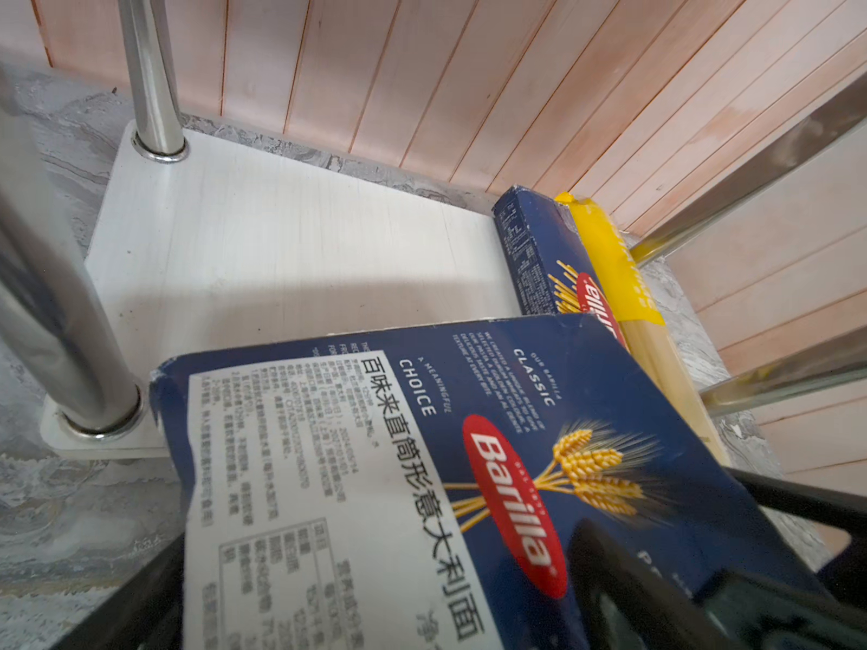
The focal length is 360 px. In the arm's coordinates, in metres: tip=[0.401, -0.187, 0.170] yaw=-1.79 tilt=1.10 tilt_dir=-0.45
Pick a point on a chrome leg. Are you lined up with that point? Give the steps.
Chrome leg: at (66, 314)
Going straight down, the gripper lands at: (391, 539)
Offset right in the image ≈ -0.086 m
Offset up in the image ≈ 0.042 m
Image right, in the arm's axes = (cos(yaw), sin(yaw)) = (cos(-1.79), sin(-1.79)) = (-0.217, -0.976)
Image up, in the arm's axes = (-sin(yaw), cos(yaw)) = (0.976, -0.217)
Move = offset right × image right + offset up × image up = -0.086 × (-0.217, -0.976) + 0.042 × (0.976, -0.217) = (0.060, 0.075) m
Goal = tip + move = (0.401, -0.187) + (0.060, 0.075) = (0.461, -0.112) m
Length of the move = √(0.060² + 0.075²) = 0.096 m
Lined up (within 0.02 m)? 0.096 ≥ 0.02, so no
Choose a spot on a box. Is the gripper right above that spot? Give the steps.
Box: at (443, 479)
Going straight down, the gripper lands at: (391, 539)
Offset right in the image ≈ 0.012 m
Offset up in the image ≈ 0.014 m
Image right, in the arm's axes = (cos(yaw), sin(yaw)) = (cos(-1.79), sin(-1.79)) = (-0.217, -0.976)
Image up, in the arm's axes = (-sin(yaw), cos(yaw)) = (0.976, -0.217)
Move = offset right × image right + offset up × image up = 0.012 × (-0.217, -0.976) + 0.014 × (0.976, -0.217) = (0.011, -0.015) m
Goal = tip + move = (0.401, -0.187) + (0.011, -0.015) = (0.412, -0.202) m
Length of the move = √(0.011² + (-0.015)²) = 0.019 m
Lined up (within 0.02 m)? 0.019 < 0.02, so yes
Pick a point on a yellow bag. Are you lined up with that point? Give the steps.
Yellow bag: at (605, 246)
Going straight down, the gripper lands at: (391, 539)
Offset right in the image ≈ 0.246 m
Offset up in the image ≈ 0.245 m
Image right, in the arm's axes = (cos(yaw), sin(yaw)) = (cos(-1.79), sin(-1.79)) = (-0.217, -0.976)
Image up, in the arm's axes = (-sin(yaw), cos(yaw)) = (0.976, -0.217)
Move = offset right × image right + offset up × image up = 0.246 × (-0.217, -0.976) + 0.245 × (0.976, -0.217) = (0.186, -0.293) m
Goal = tip + move = (0.401, -0.187) + (0.186, -0.293) = (0.587, -0.480) m
Length of the move = √(0.186² + (-0.293)²) = 0.347 m
Lined up (within 0.02 m)? 0.347 ≥ 0.02, so no
